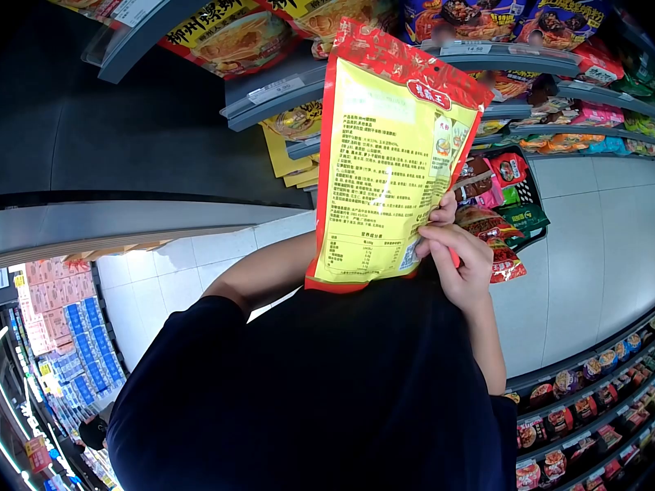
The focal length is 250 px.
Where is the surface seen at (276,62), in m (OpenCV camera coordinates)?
(-0.102, -0.365, 0.396)

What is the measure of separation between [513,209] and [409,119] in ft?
2.726

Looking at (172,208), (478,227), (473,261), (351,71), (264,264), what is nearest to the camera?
(351,71)

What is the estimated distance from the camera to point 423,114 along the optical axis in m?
0.188

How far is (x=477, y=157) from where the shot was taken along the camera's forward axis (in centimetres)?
64.9

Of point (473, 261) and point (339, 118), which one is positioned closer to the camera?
point (339, 118)

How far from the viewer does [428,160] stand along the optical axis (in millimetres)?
207

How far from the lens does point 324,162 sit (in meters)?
0.208

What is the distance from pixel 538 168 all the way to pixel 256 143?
5.062 feet

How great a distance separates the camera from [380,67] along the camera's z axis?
169 mm

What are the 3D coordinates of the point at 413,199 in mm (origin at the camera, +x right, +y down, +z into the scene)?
(79, -43, 222)

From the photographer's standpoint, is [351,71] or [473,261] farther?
[473,261]

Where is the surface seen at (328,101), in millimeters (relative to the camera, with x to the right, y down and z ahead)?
(1, -114, 176)

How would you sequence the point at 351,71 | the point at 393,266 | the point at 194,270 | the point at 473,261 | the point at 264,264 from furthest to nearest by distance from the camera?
the point at 194,270, the point at 264,264, the point at 393,266, the point at 473,261, the point at 351,71

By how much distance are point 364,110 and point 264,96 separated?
0.306m

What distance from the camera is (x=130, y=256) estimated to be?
198.7 cm

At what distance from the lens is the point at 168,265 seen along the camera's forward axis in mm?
1860

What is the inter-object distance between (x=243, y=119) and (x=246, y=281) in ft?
1.071

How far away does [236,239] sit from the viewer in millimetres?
1648

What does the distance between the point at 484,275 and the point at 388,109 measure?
19.0 centimetres

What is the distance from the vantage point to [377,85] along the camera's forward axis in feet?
0.567

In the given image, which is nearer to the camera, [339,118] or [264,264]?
[339,118]

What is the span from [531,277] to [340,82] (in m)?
1.557
